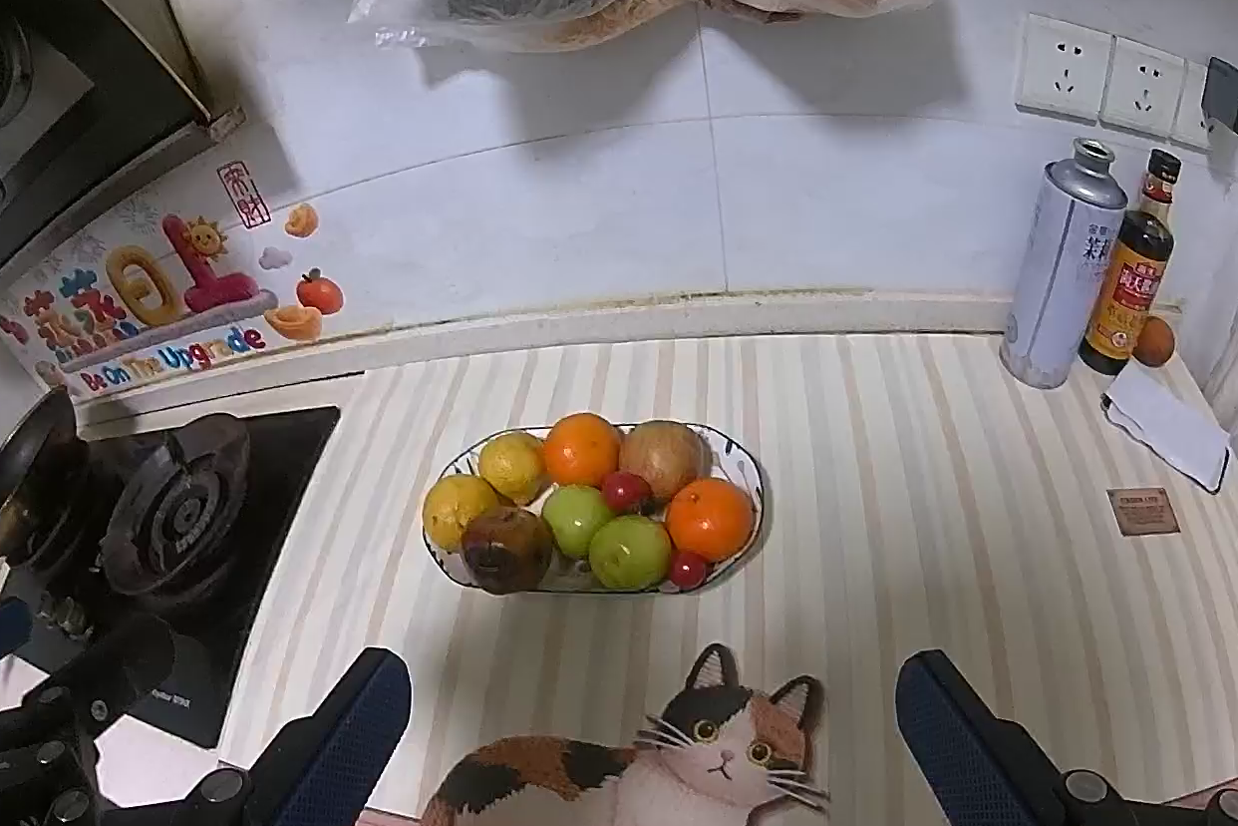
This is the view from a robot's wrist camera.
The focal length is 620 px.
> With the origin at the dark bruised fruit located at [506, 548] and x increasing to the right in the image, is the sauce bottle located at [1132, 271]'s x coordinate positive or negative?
positive
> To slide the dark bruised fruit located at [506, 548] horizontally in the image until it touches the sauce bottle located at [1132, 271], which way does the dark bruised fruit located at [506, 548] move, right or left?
right
